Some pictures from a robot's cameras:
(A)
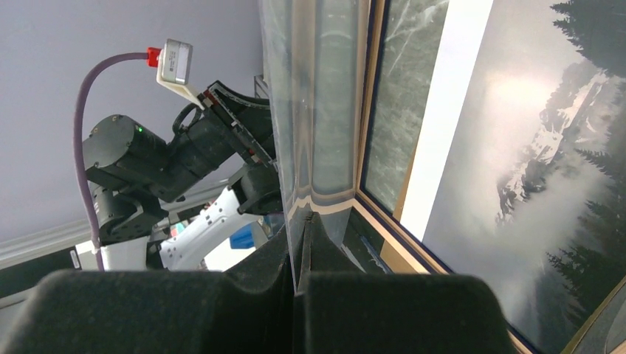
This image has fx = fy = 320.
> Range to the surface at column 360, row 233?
51.4 cm
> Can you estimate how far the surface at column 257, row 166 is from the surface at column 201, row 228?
12.9 cm
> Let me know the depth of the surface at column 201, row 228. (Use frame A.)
50.1 cm
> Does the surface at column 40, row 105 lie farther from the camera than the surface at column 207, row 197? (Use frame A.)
no
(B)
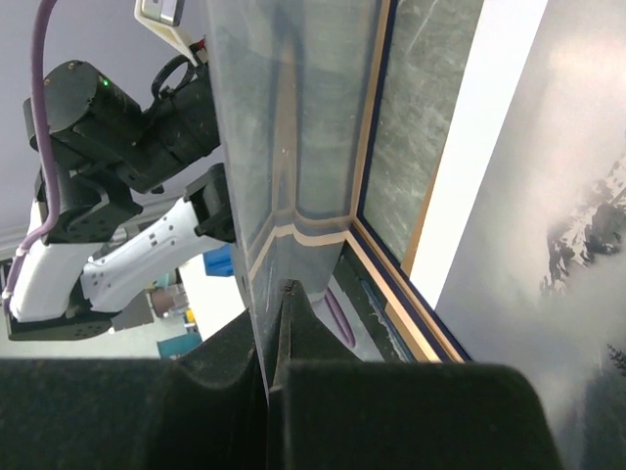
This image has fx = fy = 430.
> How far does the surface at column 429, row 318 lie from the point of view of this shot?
37.6 cm
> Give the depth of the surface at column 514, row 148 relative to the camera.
24.8 cm
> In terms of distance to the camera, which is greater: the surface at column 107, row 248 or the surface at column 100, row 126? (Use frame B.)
the surface at column 107, row 248
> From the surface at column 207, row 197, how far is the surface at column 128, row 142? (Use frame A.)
56.0 cm
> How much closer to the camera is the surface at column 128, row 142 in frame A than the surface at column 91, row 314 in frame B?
18.4 cm
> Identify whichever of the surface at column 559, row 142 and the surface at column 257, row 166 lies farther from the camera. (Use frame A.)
the surface at column 257, row 166
